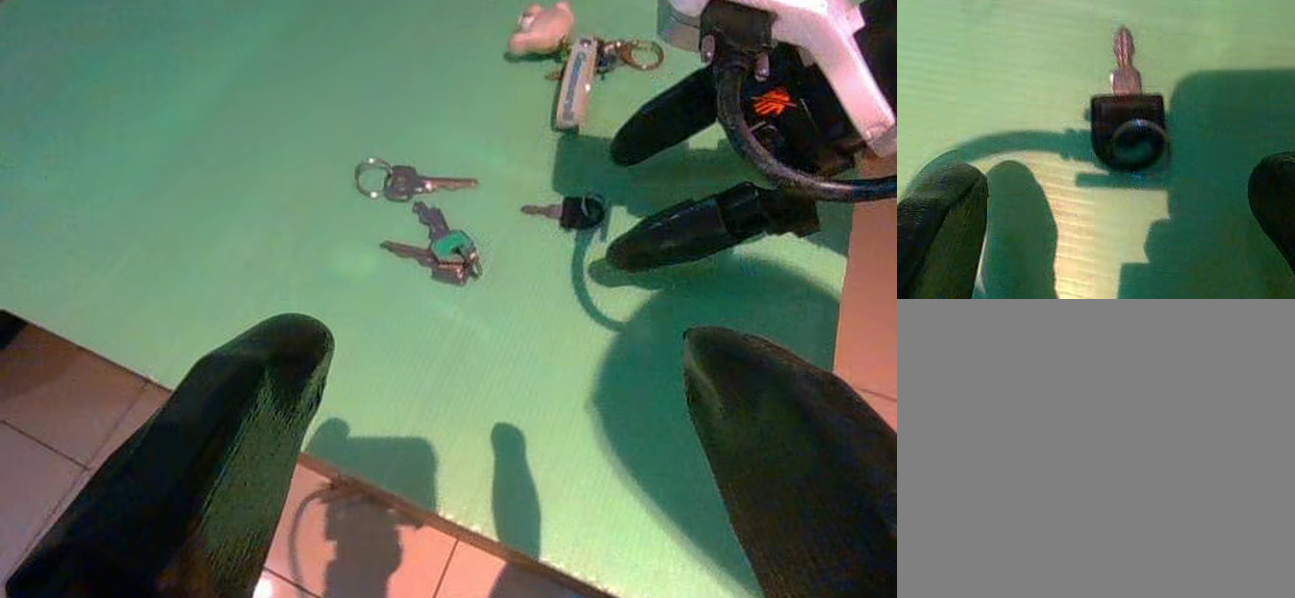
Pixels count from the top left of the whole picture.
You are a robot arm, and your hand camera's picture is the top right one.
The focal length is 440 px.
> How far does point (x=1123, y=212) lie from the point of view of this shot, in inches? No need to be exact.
5 inches
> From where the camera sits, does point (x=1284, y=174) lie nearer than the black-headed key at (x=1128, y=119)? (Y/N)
Y
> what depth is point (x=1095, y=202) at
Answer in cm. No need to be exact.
12 centimetres
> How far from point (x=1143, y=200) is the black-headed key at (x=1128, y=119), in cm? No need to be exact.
2 centimetres
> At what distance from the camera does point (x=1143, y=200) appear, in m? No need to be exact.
0.12 metres
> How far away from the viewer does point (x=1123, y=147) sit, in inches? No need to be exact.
5 inches
